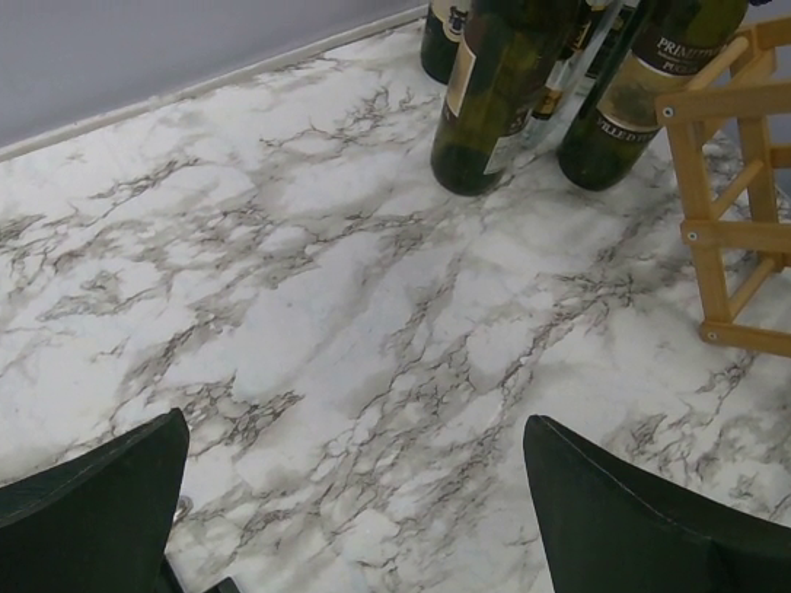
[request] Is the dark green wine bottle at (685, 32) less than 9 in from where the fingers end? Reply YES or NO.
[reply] NO
